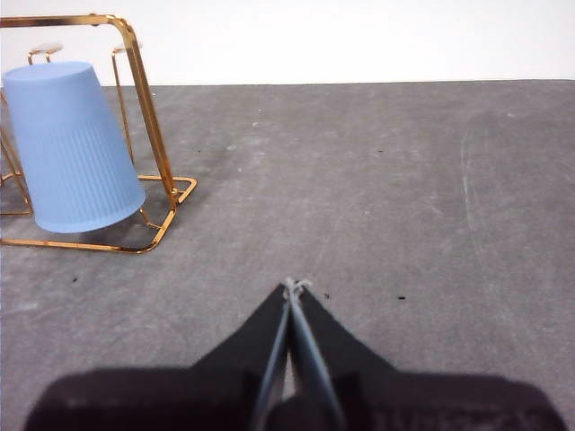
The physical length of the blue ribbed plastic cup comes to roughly 118 mm.
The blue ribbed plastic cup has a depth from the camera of 287 mm.
